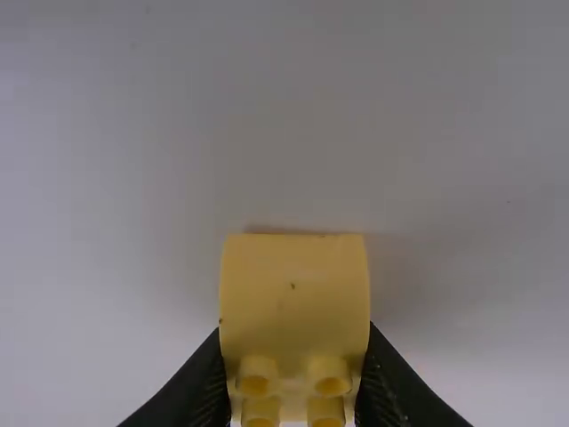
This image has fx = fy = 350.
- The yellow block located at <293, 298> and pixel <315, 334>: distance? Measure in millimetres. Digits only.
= 8
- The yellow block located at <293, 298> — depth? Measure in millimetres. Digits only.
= 72
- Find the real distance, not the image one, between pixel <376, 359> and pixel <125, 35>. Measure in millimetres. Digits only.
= 78
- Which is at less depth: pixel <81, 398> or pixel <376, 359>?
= pixel <376, 359>
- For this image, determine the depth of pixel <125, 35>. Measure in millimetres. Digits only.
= 61
